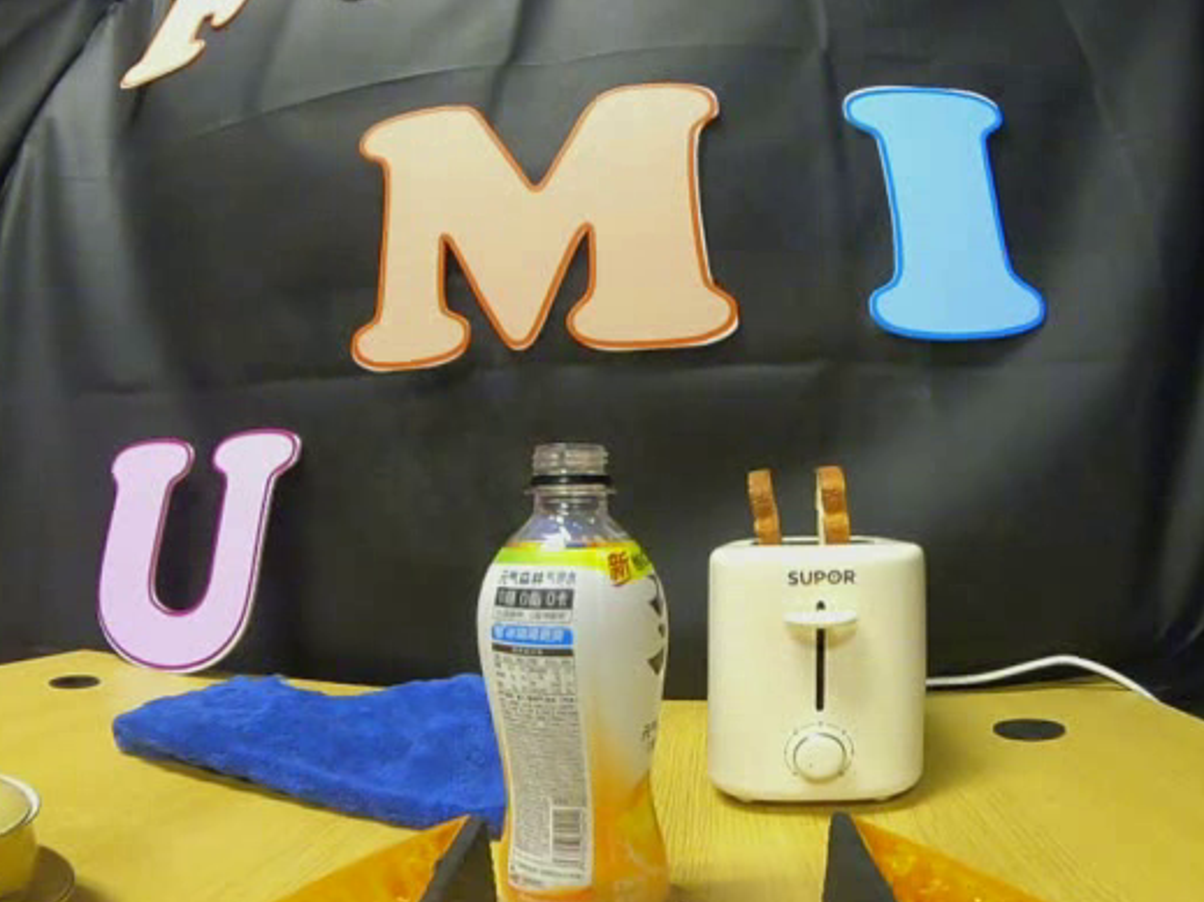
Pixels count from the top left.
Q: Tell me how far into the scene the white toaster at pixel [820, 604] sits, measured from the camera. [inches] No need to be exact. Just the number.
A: 16
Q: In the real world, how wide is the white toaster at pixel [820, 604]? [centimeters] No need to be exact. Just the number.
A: 13
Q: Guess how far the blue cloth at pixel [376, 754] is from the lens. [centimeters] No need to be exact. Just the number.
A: 42
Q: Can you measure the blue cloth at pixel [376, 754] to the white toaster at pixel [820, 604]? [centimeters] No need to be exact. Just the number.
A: 29
